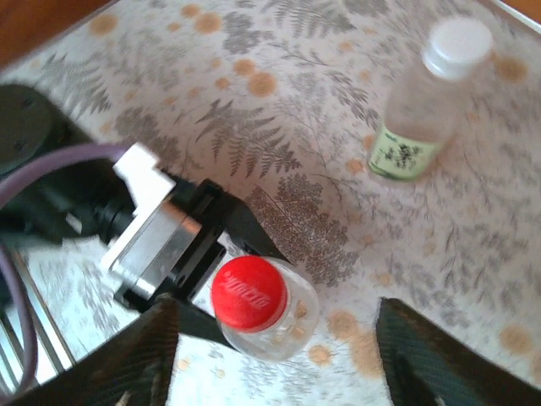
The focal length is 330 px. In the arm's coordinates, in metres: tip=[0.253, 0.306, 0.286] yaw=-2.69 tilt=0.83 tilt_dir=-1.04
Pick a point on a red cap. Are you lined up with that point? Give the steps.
Red cap: at (248, 293)
Where the gripper would land if lowered vertically: (286, 319)
Gap right in the image ≈ -0.014 m
Gap up in the image ≈ 0.010 m
Image right, in the arm's axes = (cos(yaw), sin(yaw)) = (cos(-2.69), sin(-2.69)) = (-0.900, -0.436)
Image up, in the arm's axes = (-sin(yaw), cos(yaw)) = (0.436, -0.900)
Move = gap right * image right + gap up * image up = -0.014 * (-0.900, -0.436) + 0.010 * (0.436, -0.900) = (0.017, -0.003) m
Goal = tip + move = (0.253, 0.306) + (0.017, -0.003) = (0.270, 0.303) m
Distance to move = sqrt(0.017^2 + (-0.003)^2) = 0.017 m
Lined up (within 0.02 m)? 0.017 < 0.02, so yes
